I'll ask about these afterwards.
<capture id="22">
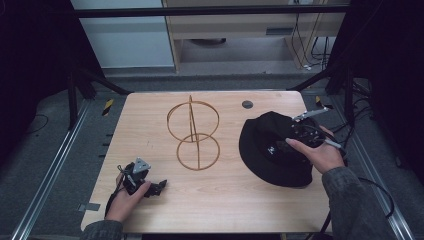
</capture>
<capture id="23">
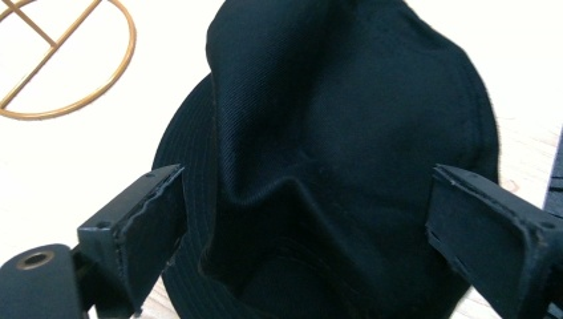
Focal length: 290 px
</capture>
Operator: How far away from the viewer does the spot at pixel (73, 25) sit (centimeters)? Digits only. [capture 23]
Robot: 29.4
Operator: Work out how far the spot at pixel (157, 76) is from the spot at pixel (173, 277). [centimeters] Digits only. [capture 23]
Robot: 18.0
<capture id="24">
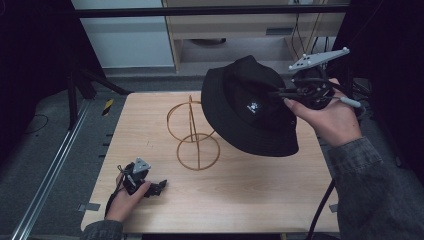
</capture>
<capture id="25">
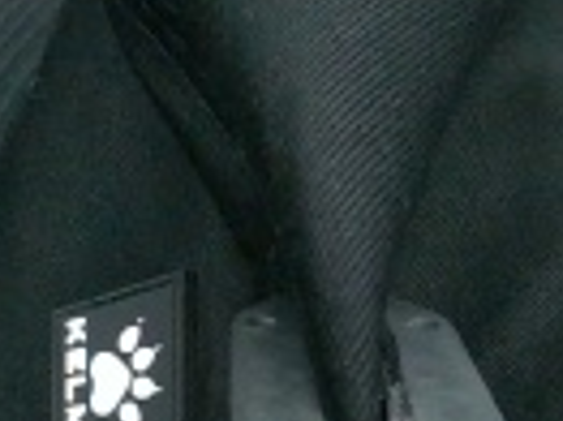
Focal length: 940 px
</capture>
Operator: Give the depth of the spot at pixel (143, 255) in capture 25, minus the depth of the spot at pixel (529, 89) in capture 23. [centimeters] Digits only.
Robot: -11.8
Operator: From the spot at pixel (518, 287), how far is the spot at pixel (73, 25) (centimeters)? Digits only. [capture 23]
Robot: 38.8
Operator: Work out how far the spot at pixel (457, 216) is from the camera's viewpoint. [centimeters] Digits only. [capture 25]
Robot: 14.5
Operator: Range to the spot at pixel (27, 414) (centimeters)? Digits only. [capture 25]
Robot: 13.6
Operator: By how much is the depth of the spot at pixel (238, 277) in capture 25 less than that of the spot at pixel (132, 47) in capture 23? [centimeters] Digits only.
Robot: 15.6
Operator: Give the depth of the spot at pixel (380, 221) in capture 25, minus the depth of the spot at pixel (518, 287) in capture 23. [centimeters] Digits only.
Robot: 4.5
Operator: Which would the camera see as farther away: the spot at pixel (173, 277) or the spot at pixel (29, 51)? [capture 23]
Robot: spot at pixel (29, 51)
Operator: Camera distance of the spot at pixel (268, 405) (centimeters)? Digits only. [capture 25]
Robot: 8.7
